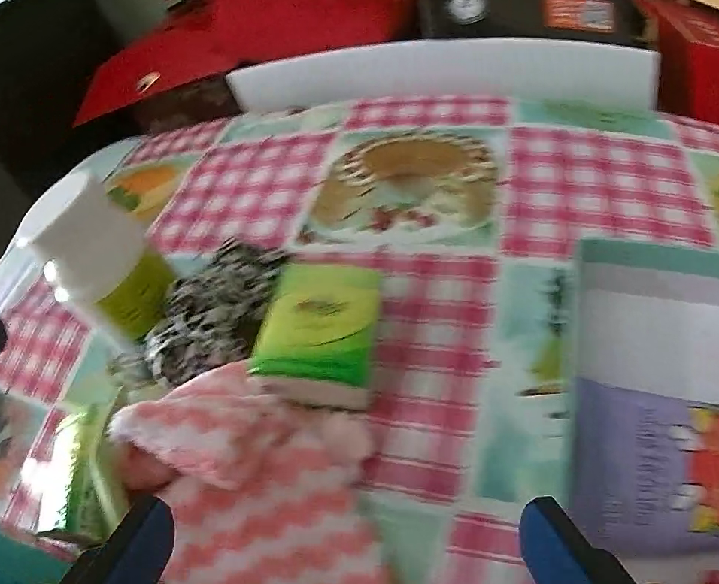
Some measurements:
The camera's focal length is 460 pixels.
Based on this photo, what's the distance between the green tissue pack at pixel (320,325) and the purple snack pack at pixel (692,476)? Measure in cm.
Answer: 15.3 centimetres
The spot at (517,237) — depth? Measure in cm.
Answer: 22.9 centimetres
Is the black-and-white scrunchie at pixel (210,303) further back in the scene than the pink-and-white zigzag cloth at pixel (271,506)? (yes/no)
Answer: Yes
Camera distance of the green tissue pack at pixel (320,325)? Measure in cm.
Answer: 18.7 centimetres
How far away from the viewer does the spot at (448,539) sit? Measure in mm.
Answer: 143 millimetres
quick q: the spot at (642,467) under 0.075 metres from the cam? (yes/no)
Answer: No
